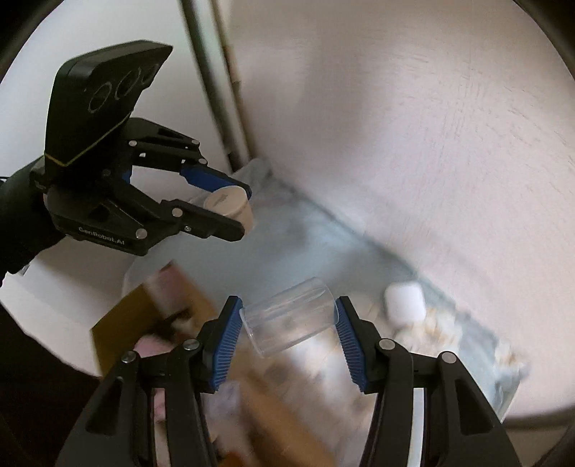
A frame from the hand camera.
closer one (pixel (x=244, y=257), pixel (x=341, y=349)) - Pixel (x=341, y=349)
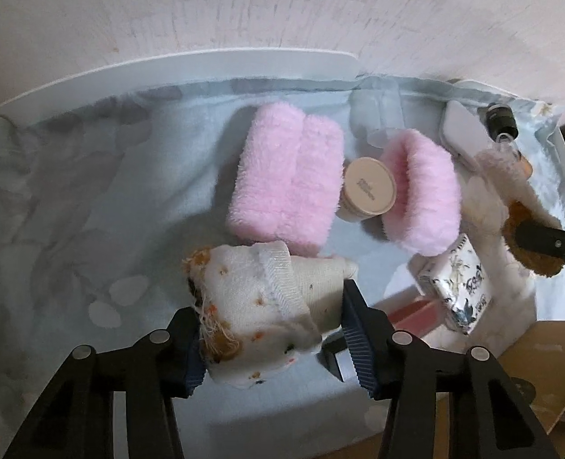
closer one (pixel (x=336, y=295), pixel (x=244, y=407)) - Pixel (x=336, y=295)
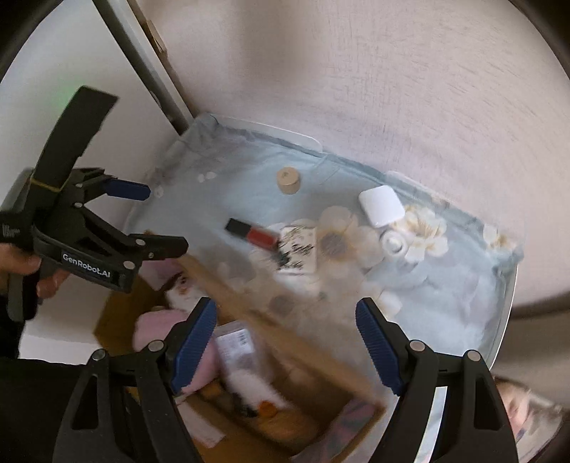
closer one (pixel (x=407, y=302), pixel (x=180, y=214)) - Pixel (x=407, y=302)
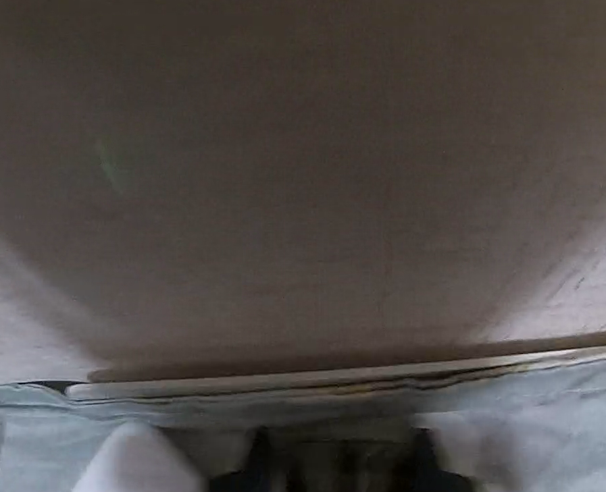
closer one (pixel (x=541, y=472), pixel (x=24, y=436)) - Pixel (x=541, y=472)
